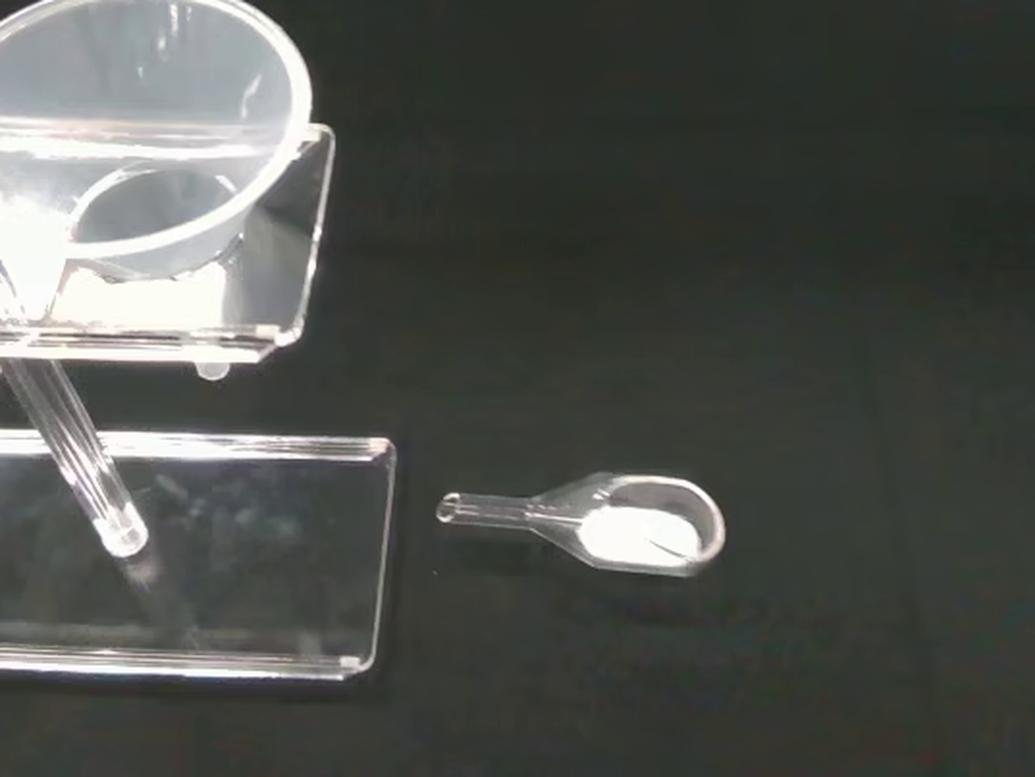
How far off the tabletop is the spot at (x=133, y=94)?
around 20.2 cm
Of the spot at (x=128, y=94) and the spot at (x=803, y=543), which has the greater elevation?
the spot at (x=128, y=94)
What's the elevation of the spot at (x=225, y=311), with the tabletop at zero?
around 18.1 cm
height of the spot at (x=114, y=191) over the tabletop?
around 19.0 cm
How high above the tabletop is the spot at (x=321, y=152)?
around 18.2 cm
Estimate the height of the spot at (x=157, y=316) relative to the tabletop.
around 18.0 cm
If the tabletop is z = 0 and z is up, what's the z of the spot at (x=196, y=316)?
around 18.1 cm
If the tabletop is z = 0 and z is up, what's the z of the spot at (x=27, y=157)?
around 20.0 cm
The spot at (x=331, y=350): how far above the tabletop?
around 0.0 cm
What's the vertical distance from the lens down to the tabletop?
around 40.6 cm
